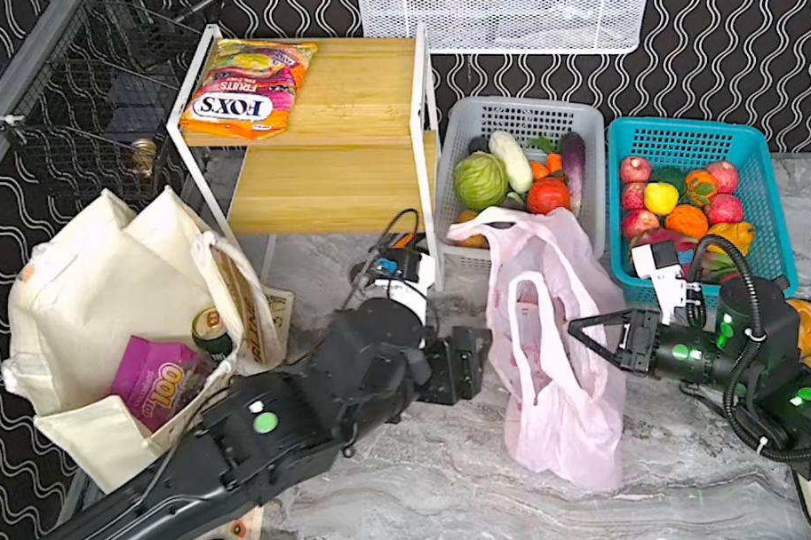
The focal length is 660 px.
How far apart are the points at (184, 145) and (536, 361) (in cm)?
49.1
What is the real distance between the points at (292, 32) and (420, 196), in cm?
41.9
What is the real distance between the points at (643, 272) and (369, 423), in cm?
33.7
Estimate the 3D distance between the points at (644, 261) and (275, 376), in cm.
39.4
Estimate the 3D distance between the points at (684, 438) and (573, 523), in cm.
19.4
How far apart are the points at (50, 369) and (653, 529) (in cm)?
71.2
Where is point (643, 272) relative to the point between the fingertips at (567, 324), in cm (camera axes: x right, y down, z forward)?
7.9, -6.0, -2.5
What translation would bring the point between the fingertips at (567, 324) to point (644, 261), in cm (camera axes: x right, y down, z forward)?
7.9, -7.2, -2.7
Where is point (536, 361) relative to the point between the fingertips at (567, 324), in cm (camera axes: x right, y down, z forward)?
-4.4, 1.8, -11.3
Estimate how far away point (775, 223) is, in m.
1.00
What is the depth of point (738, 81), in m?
1.15
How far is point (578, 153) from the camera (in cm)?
115.1
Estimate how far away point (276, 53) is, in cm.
83.1
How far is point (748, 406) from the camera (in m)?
0.61
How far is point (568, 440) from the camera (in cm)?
70.1
